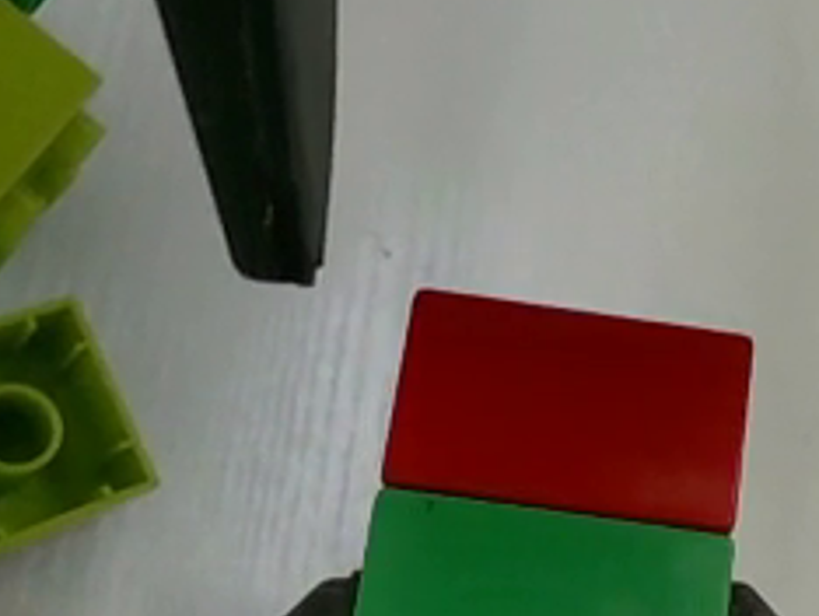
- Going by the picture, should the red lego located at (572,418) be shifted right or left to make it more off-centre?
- right
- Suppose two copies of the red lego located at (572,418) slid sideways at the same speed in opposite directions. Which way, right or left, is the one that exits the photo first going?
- right
